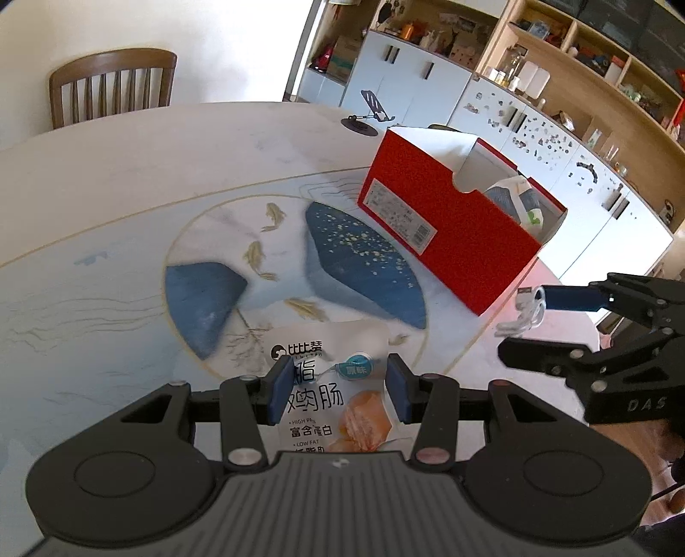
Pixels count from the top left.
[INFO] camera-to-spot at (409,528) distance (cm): 4.0
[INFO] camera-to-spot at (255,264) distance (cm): 28.0
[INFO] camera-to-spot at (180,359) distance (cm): 19.9
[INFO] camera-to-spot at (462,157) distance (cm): 51.7
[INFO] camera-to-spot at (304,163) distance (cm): 43.8
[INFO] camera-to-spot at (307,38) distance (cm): 241.2
